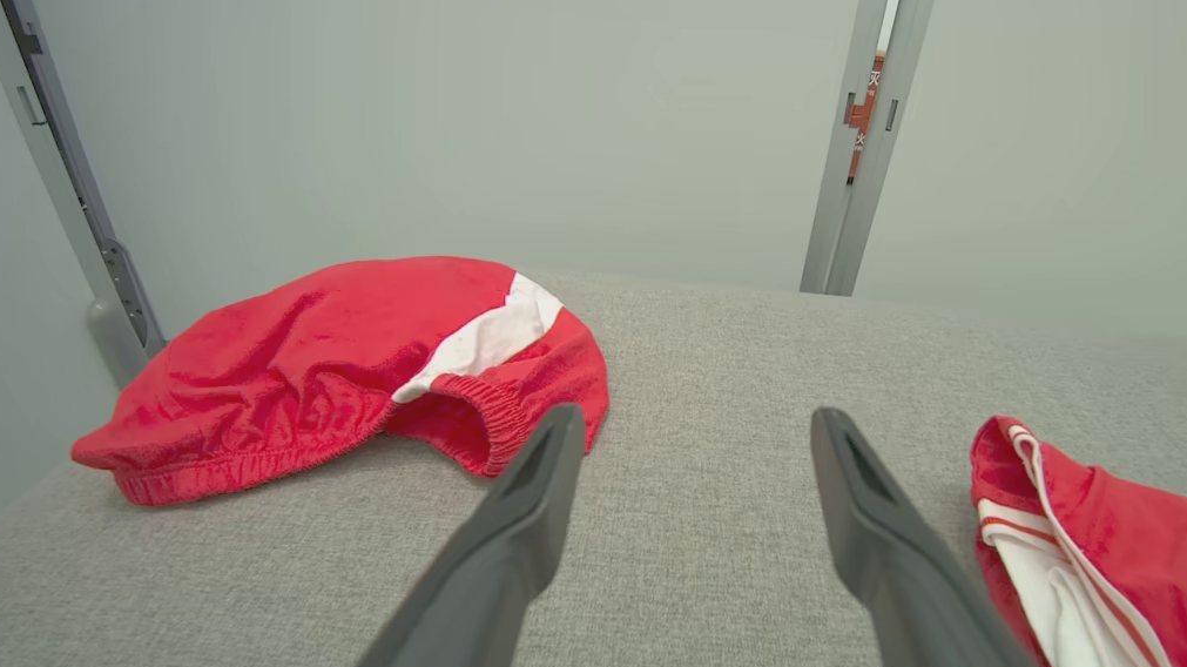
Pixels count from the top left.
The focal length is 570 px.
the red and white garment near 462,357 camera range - 26.7 cm
